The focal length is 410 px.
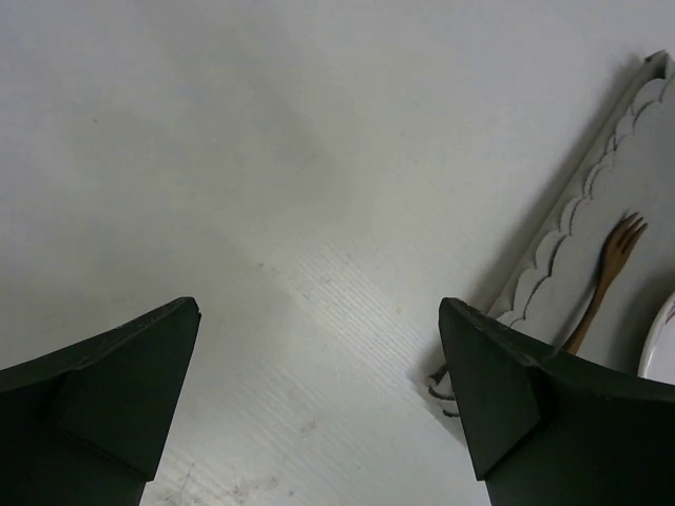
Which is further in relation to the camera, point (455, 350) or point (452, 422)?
point (452, 422)

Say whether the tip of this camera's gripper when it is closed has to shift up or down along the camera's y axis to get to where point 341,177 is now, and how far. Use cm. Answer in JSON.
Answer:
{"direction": "up", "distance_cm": 6.5}

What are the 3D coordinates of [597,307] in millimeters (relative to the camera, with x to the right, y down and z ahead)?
(189, 36, 301)

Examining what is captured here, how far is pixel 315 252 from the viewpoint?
0.243 meters

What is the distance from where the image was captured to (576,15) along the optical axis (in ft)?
1.072

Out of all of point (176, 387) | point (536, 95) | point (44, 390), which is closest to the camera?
point (44, 390)

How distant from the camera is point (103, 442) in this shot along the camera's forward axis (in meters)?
0.088

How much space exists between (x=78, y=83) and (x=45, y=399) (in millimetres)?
193

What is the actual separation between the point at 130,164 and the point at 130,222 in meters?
0.030

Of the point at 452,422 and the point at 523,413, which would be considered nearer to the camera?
the point at 523,413

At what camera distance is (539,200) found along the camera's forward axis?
0.301 m

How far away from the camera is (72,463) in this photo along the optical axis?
7.8cm

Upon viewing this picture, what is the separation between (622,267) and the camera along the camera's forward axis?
0.311 m

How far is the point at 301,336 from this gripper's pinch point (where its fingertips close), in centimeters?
9.4

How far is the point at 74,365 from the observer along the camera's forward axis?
0.275 ft

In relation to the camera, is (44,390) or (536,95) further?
(536,95)

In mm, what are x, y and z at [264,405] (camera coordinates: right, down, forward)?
(-42, 81, 229)

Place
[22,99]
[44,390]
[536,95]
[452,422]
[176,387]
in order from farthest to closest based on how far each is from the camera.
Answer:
1. [536,95]
2. [452,422]
3. [22,99]
4. [176,387]
5. [44,390]

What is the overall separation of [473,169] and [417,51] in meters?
0.087

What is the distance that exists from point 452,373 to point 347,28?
22.2 centimetres

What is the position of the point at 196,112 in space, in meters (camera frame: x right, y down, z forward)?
(-0.078, -0.080, 0.224)

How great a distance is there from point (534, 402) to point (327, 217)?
18.0 cm

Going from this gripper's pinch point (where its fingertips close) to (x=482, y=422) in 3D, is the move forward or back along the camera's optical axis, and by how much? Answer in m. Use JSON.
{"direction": "back", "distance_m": 0.042}

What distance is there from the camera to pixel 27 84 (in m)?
0.197

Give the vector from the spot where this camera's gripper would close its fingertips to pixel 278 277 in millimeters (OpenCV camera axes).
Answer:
(-29, -6, 85)

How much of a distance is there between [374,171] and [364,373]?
12.5 cm

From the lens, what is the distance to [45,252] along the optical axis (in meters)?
0.197
